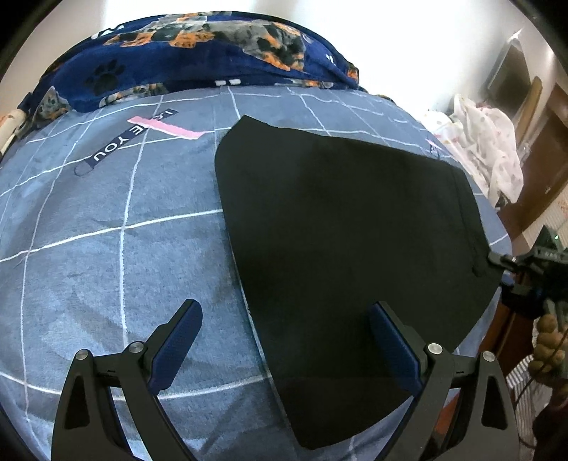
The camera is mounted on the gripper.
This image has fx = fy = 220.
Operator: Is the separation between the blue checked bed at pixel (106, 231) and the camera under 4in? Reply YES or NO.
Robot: NO
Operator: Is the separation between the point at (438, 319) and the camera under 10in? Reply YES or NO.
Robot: YES
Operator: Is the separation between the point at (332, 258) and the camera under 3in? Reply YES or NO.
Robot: NO
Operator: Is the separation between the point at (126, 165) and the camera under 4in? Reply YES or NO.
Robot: NO
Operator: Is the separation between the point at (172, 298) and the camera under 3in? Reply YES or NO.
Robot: NO
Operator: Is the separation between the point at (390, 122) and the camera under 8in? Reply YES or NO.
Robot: NO
